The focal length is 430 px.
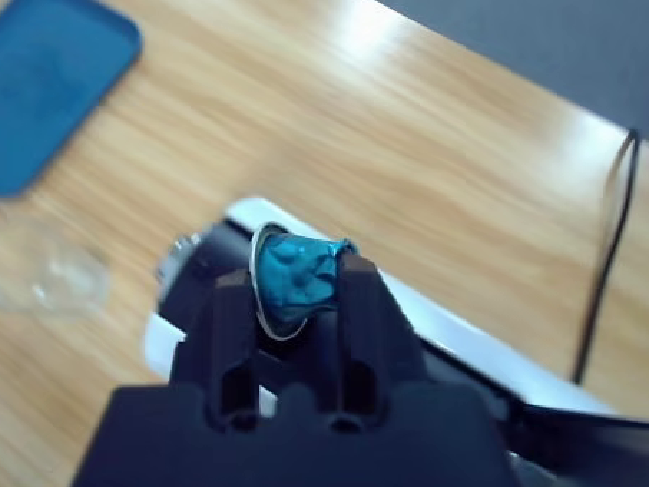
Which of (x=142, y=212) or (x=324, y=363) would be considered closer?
(x=324, y=363)

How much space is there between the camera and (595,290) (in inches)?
16.00

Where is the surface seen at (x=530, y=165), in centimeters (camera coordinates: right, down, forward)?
(20.4, -7.6, 44.7)

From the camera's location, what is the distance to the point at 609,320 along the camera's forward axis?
39.6 centimetres

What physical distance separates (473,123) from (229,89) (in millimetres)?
257

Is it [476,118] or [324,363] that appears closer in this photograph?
[324,363]

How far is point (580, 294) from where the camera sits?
1.328ft

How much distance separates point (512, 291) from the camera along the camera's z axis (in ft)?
1.326

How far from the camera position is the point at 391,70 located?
479mm

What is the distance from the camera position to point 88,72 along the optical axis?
46.8 centimetres

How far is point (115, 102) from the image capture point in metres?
0.460

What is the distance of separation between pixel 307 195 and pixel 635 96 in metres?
1.451

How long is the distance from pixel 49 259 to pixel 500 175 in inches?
17.88

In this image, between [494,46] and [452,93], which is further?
[494,46]

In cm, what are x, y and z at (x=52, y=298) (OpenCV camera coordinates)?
(-26.3, 5.2, 39.0)

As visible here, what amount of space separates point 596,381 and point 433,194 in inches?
8.73

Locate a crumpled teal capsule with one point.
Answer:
[297,282]

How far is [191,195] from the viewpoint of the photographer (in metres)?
0.428
